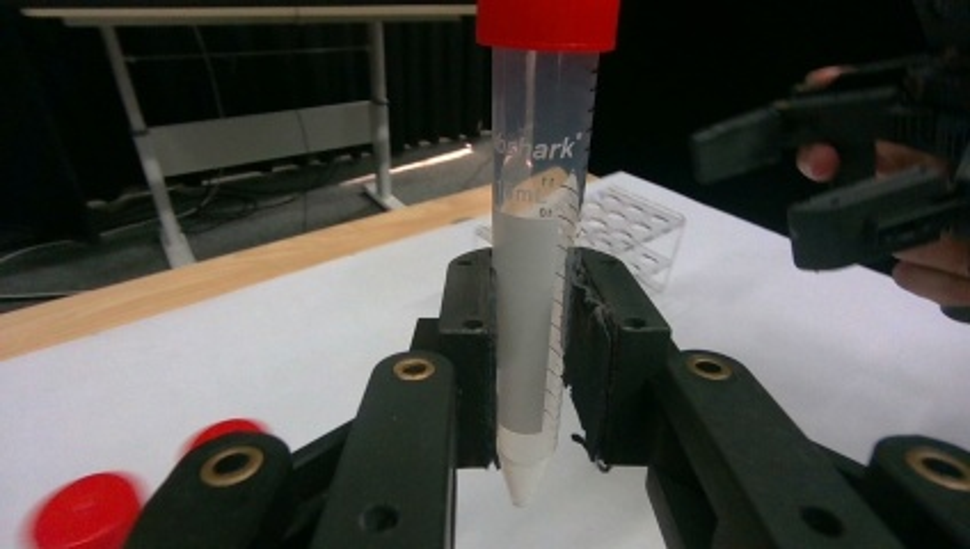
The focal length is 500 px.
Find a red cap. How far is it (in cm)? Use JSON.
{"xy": [547, 26], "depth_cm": 6.5}
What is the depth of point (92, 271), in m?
1.49
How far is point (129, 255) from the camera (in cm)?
157.8
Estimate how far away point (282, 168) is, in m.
2.18
